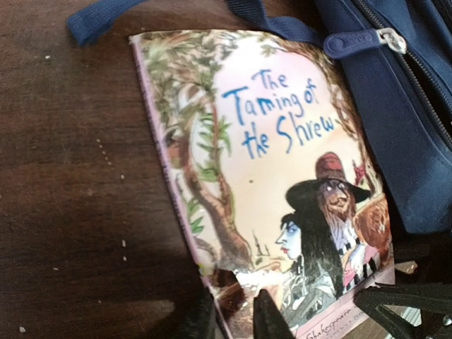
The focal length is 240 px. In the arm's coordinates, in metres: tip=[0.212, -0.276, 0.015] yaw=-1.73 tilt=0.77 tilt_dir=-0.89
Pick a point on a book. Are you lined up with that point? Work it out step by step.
Book: at (273, 180)
Where the gripper would land if lowered straight down: (234, 299)
Error right in the image ≈ 0.022 m
Error up in the image ≈ 0.053 m
Image right, in the arm's axes = (cos(yaw), sin(yaw)) = (cos(-1.73), sin(-1.73)) = (-0.159, -0.987)
Image up, in the arm's axes = (-sin(yaw), cos(yaw)) = (0.987, -0.159)
Move = error right × image right + error up × image up = 0.022 × (-0.159, -0.987) + 0.053 × (0.987, -0.159) = (0.049, -0.030) m
Target = tip + move = (0.212, -0.276) + (0.049, -0.030) = (0.261, -0.306) m
Length of the move = √(0.049² + (-0.030)²) = 0.057 m
Lined up (within 0.02 m)? 0.057 ≥ 0.02, so no
